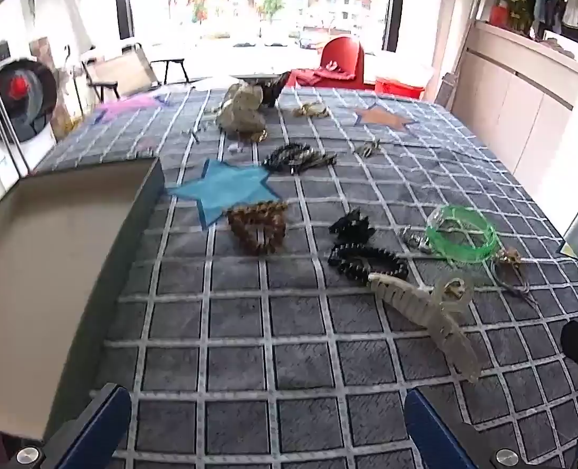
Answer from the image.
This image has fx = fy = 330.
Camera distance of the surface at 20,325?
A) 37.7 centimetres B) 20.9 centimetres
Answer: B)
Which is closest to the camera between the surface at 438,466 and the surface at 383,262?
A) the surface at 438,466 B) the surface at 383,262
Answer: A)
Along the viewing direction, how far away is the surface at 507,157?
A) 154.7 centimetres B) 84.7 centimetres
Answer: A)
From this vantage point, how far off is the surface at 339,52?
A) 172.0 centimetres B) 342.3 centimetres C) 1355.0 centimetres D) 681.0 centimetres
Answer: A)
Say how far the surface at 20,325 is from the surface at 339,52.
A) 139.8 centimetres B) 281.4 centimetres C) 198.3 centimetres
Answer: C)
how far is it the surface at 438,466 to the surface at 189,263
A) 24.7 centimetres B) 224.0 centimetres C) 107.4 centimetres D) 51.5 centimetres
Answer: A)
